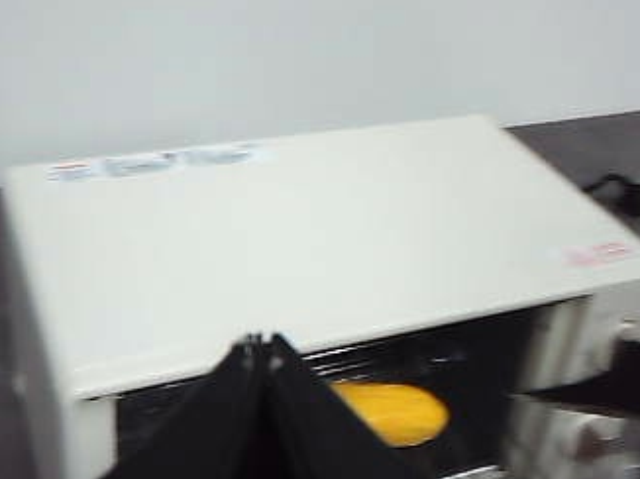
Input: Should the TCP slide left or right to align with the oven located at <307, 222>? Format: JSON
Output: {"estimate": "right"}
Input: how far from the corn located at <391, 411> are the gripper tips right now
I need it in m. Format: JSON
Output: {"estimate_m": 0.423}
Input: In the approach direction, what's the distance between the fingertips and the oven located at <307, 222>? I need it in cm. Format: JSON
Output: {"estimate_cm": 38.5}
